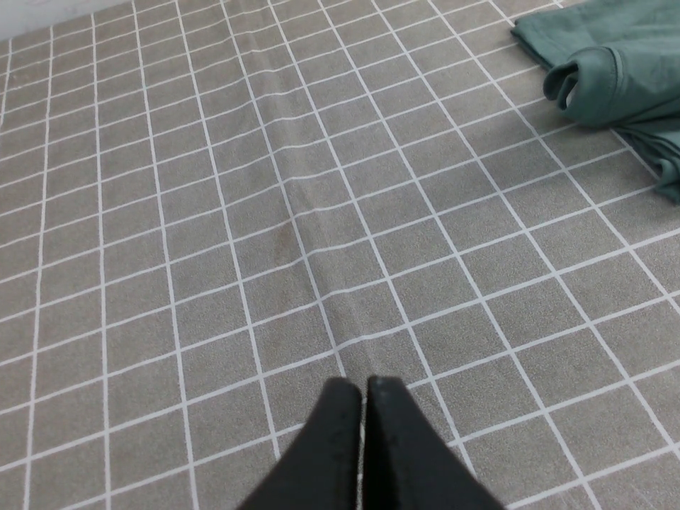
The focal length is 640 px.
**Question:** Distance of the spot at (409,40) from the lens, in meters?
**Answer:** 0.546 m

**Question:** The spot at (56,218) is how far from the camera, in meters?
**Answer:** 0.481 m

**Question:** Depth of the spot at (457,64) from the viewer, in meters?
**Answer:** 0.517 m

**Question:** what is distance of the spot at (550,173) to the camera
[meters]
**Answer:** 0.429 m

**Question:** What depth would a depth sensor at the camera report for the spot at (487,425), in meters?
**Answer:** 0.329 m

